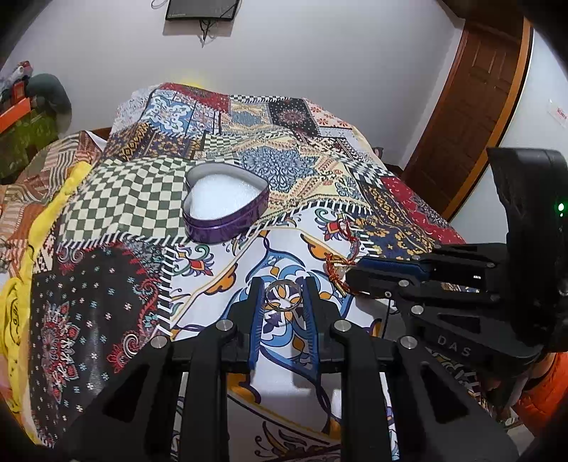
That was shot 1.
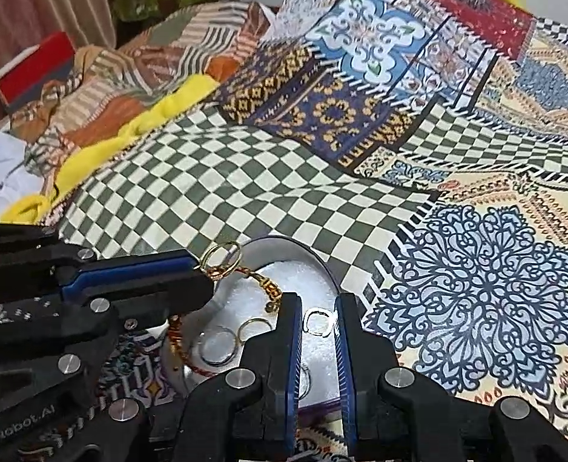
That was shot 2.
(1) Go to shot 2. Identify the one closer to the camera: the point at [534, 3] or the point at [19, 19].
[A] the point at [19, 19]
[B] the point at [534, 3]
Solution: [B]
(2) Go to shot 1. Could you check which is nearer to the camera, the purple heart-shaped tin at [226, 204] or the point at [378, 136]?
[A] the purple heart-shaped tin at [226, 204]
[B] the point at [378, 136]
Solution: [A]
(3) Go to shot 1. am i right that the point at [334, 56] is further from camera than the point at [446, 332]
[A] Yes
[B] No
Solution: [A]
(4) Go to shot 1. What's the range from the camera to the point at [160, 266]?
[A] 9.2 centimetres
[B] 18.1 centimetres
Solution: [B]
